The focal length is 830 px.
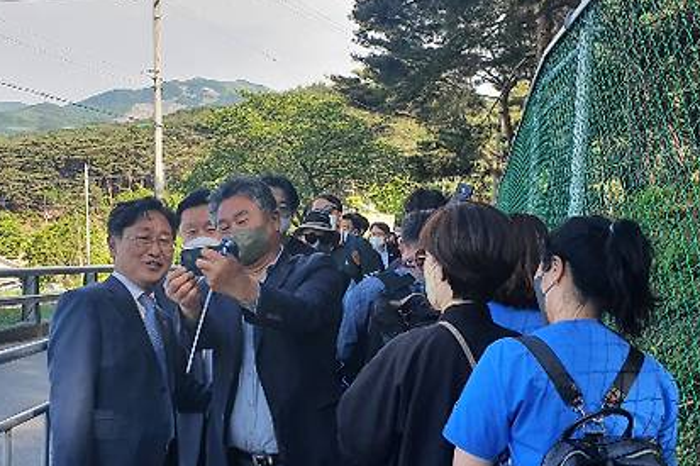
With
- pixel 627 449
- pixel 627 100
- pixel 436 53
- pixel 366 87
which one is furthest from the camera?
pixel 366 87

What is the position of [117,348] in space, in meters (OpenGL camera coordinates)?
(-0.70, -0.35, -2.47)

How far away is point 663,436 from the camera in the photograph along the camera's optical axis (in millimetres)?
1726

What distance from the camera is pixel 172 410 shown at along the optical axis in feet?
8.75

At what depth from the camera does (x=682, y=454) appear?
9.38ft

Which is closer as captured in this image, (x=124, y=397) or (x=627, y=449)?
(x=627, y=449)

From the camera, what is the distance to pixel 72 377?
7.81ft

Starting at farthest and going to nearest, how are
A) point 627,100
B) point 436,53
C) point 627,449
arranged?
point 436,53, point 627,100, point 627,449

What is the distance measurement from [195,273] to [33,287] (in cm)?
909

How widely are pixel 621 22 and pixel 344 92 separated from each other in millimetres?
21962

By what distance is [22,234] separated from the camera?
56.5 meters

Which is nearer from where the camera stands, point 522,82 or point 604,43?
point 604,43

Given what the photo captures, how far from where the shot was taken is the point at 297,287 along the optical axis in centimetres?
257

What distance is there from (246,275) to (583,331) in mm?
964

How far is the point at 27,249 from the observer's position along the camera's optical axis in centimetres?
4984

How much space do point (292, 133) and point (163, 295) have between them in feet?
105

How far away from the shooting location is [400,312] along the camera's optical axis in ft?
10.9

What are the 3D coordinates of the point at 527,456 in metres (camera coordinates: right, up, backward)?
(0.36, -0.45, -1.67)

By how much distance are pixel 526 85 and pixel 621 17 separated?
1893 centimetres

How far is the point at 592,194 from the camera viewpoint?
338 cm

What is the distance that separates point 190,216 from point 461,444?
6.56ft

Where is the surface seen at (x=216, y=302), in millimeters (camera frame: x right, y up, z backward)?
(-428, -223, -2642)

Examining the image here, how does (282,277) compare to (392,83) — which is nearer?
(282,277)
